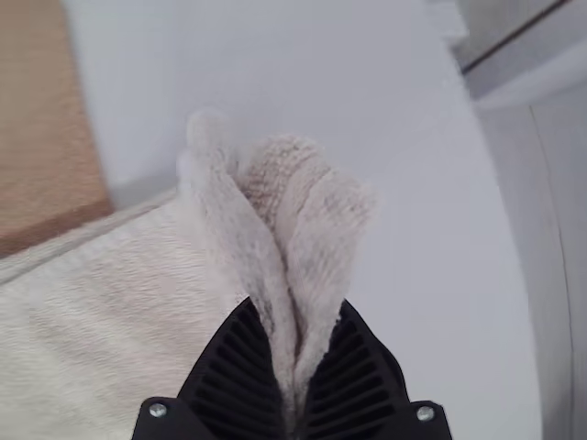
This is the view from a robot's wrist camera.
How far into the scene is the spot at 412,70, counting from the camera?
0.229 meters

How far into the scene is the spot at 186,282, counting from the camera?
0.224 meters

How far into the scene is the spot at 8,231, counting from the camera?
0.213 meters

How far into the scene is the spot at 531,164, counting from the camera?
1.115 meters

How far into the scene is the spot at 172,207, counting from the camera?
0.222 meters

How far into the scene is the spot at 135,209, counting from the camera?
0.221 meters

